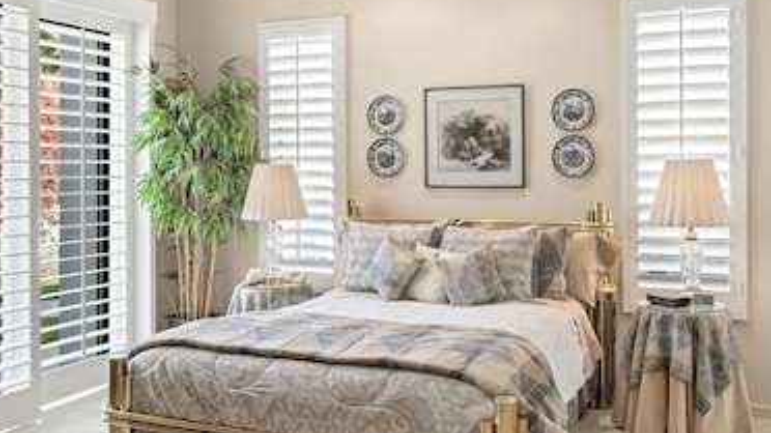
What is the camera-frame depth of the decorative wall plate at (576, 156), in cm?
484.8
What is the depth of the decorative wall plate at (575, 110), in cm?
484.8
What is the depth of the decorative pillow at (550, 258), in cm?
441.6
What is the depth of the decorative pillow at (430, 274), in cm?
436.3
